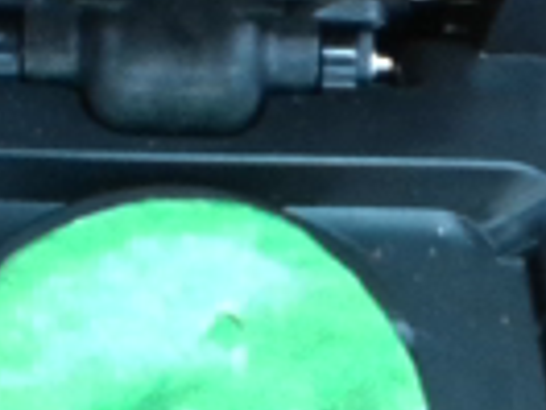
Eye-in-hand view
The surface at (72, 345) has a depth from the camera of 138mm.
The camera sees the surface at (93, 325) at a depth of 139mm.
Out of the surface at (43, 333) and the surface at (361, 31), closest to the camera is the surface at (43, 333).
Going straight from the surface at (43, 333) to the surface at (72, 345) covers 3mm.
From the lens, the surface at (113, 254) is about 143mm away.
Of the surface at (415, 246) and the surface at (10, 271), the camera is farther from the surface at (415, 246).
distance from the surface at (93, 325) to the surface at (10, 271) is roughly 11mm
